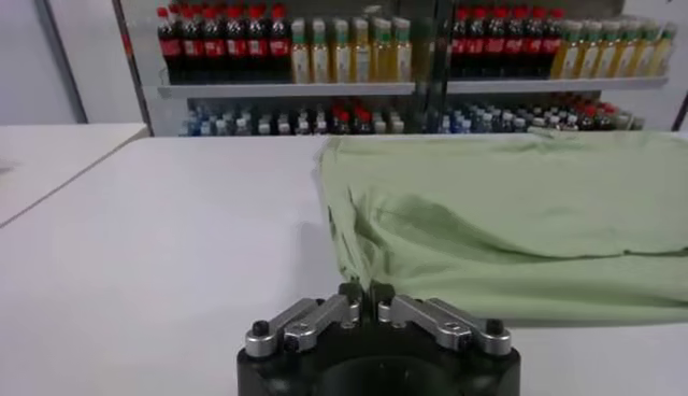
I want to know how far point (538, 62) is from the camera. Close to 50.2 inches.
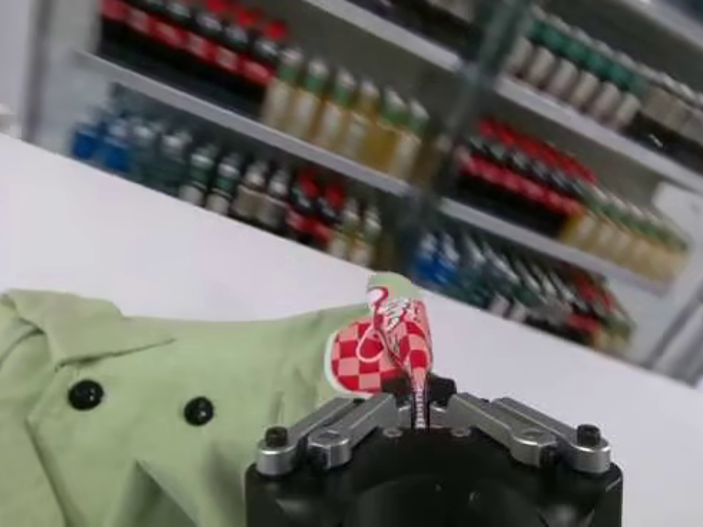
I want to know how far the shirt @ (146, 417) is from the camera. Close to 10.9 inches.
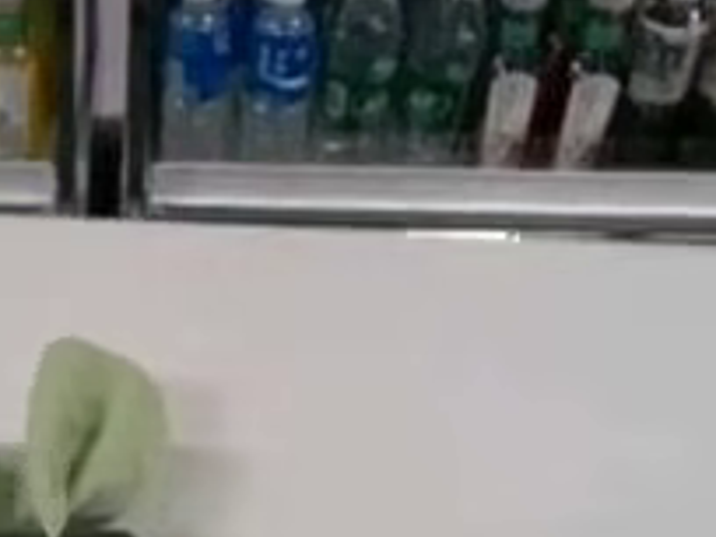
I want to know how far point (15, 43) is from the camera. Close to 41.9 inches.
